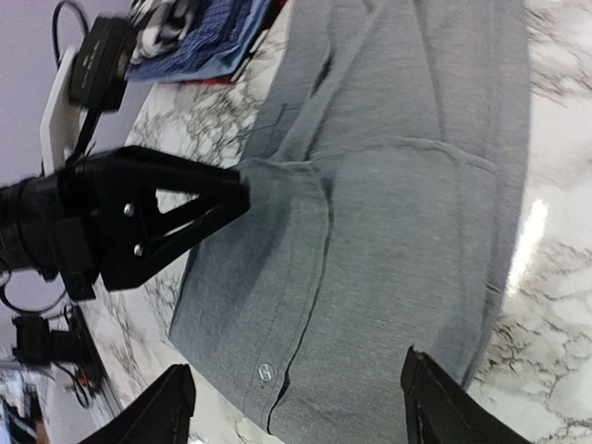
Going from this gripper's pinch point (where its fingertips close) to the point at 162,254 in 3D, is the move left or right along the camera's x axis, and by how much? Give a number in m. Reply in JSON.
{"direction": "left", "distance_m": 0.066}

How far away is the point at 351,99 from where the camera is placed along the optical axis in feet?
0.69

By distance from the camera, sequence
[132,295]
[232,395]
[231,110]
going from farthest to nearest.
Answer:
1. [132,295]
2. [231,110]
3. [232,395]

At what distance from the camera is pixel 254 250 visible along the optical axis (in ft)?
0.78

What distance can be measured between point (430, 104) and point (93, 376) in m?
0.56

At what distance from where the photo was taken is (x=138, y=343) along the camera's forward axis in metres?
0.35

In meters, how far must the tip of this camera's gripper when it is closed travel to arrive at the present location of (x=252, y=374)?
0.13

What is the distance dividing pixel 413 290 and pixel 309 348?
0.07 m

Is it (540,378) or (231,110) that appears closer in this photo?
(540,378)

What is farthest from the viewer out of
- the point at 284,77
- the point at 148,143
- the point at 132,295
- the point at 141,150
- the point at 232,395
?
the point at 148,143

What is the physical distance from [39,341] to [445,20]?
2.131 ft

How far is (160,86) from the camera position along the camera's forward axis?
51.1 centimetres

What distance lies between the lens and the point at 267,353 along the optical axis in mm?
208

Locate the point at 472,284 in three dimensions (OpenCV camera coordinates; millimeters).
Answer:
(98, 35, 148)

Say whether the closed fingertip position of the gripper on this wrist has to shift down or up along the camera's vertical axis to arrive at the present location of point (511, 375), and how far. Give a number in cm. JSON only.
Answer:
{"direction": "down", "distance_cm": 3.3}

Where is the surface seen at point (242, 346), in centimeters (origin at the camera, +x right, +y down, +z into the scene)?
(-3.4, 9.4, 22.3)

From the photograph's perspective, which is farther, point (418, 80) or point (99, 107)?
point (418, 80)

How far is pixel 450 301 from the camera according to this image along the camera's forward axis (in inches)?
6.00

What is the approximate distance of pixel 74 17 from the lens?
1.400ft

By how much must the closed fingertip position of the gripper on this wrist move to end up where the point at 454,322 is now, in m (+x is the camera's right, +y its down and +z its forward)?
(0.087, 0.003, 0.055)

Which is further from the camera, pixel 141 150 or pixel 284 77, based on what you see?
pixel 284 77

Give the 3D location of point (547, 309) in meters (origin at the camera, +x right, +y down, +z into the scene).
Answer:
(0.140, 0.049, 0.128)

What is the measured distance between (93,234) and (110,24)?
0.347 feet

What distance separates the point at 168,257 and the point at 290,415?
5.10 inches

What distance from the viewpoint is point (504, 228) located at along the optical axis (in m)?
0.15

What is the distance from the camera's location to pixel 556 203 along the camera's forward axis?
5.39 inches

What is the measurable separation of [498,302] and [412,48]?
0.17 meters
